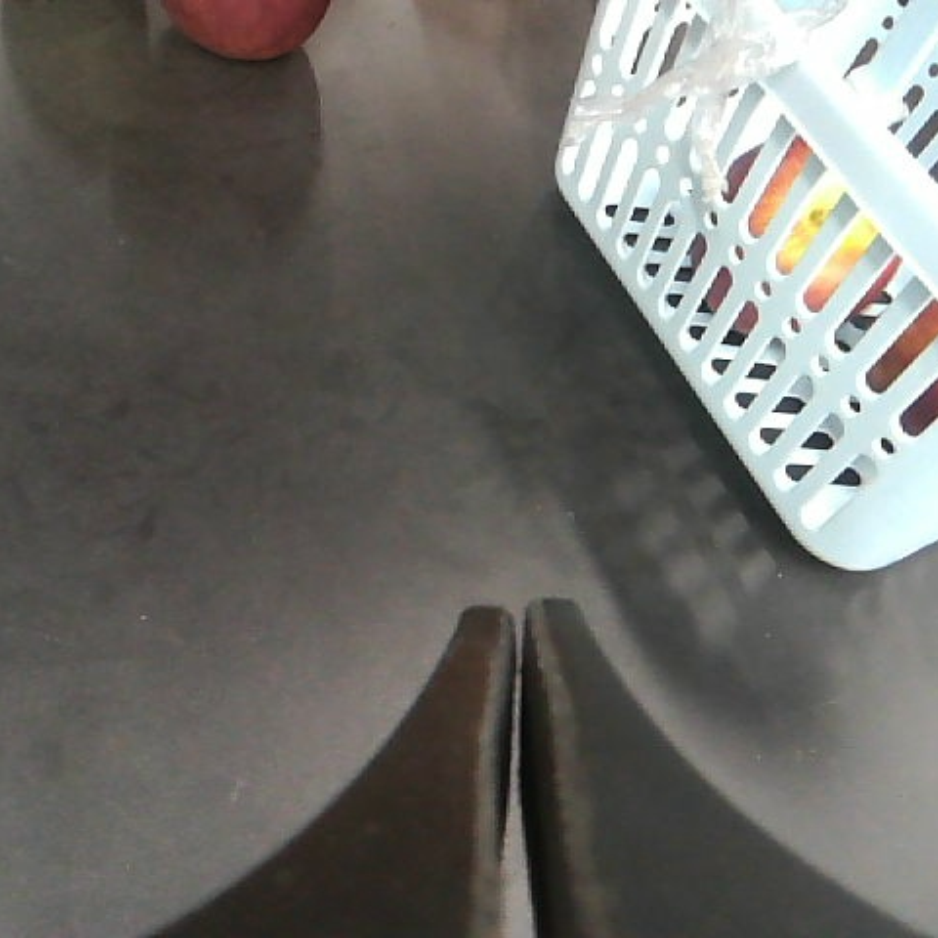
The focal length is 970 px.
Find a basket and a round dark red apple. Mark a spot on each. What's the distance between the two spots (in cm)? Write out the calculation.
Basket: at (909, 311), depth ~ 25.3 cm
Round dark red apple: at (258, 34), depth ~ 40.0 cm
Gap across the image ~ 24.7 cm
Depth gap = 40.0 - 25.3 = 14.7 cm
Total distance = sqrt(gap across the image**2 + depth gap**2) = sqrt(24.7**2 + 14.7**2) = 28.7 cm
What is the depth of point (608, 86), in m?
0.356
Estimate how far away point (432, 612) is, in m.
0.311
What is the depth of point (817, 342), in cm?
30.8
